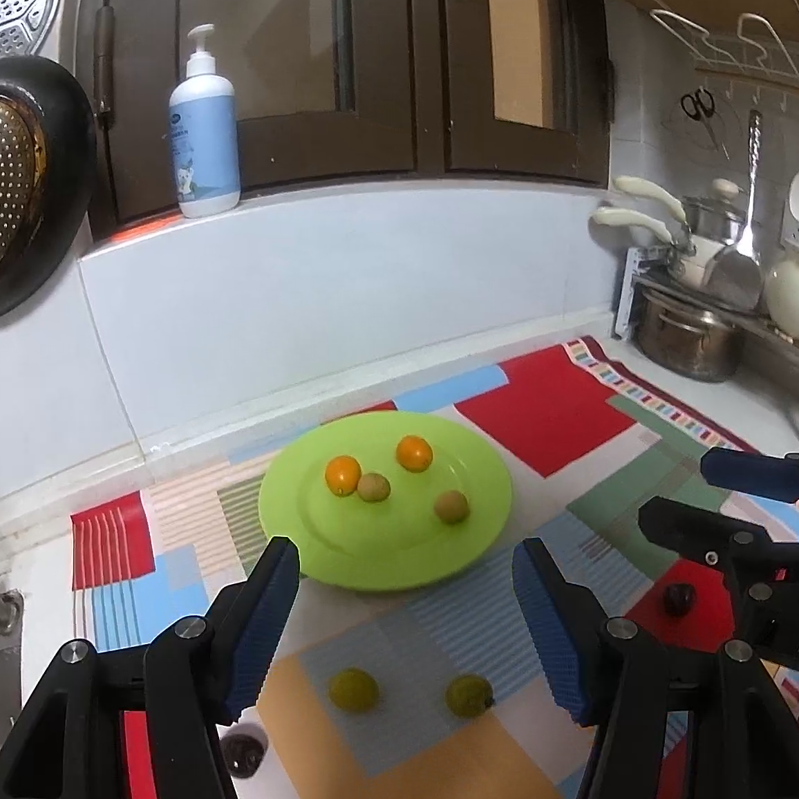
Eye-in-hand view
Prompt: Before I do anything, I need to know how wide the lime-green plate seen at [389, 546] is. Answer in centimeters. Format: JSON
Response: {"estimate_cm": 21.4}

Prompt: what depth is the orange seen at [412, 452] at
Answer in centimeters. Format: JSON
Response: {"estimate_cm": 38.5}

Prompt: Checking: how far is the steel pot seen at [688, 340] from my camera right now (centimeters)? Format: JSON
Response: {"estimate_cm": 51.6}

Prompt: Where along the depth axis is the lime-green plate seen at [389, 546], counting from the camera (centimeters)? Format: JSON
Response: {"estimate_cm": 32.5}

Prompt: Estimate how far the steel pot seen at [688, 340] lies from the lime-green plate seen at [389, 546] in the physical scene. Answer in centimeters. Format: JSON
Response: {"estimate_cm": 52.4}

